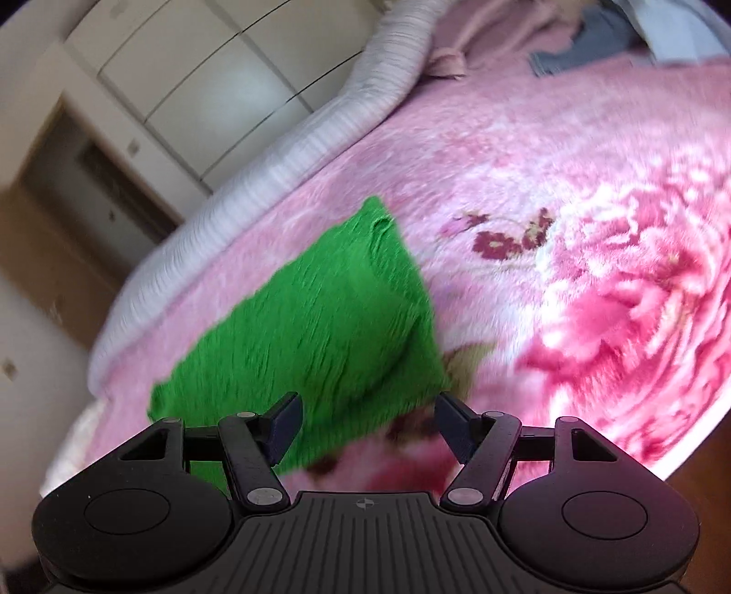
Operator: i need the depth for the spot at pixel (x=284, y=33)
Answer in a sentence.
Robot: Seen from the camera, the spot at pixel (x=284, y=33) lies at a depth of 1.5 m.
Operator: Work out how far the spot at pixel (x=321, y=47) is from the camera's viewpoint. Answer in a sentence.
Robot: The distance from the camera to the spot at pixel (x=321, y=47) comes out to 1.6 m.
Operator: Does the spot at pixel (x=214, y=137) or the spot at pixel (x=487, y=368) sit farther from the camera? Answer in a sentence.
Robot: Measured from the camera, the farther of the spot at pixel (x=214, y=137) and the spot at pixel (x=487, y=368) is the spot at pixel (x=214, y=137).
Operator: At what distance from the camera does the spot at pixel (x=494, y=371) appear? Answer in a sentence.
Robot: Seen from the camera, the spot at pixel (x=494, y=371) lies at a depth of 0.2 m.
